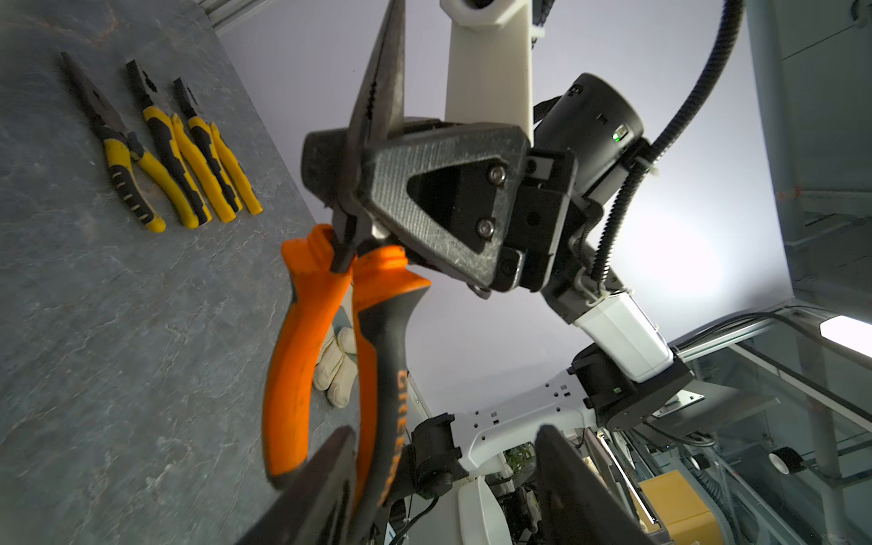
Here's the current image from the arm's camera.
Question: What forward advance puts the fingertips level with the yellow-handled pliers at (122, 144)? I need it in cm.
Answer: ~24.0 cm

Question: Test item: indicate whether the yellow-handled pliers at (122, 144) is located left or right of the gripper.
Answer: left

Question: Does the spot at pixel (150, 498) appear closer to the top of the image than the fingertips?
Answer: no

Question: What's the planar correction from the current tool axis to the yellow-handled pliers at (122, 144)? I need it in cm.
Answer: 29.5 cm left, then 5.6 cm up

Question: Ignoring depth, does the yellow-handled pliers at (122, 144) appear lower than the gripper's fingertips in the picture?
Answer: no

